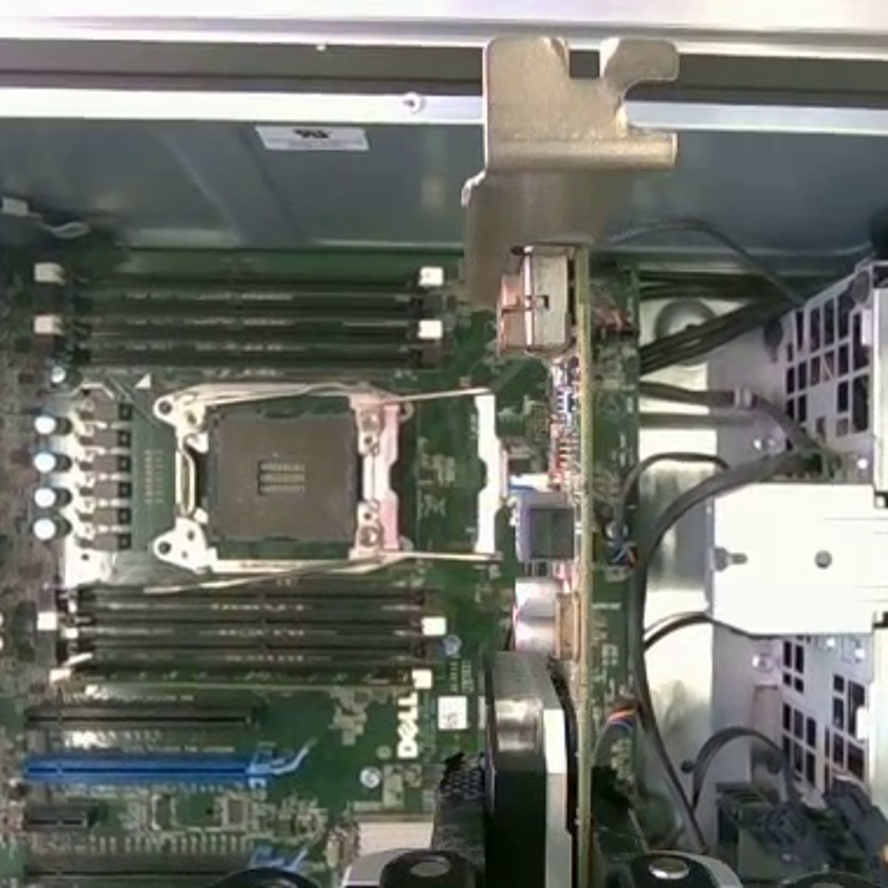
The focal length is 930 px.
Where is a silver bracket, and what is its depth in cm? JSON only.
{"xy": [811, 556], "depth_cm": 29.8}
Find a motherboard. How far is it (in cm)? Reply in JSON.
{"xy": [212, 518], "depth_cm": 36.8}
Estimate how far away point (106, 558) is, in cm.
36.8
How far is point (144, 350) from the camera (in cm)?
36.8
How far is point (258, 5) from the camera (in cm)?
38.0
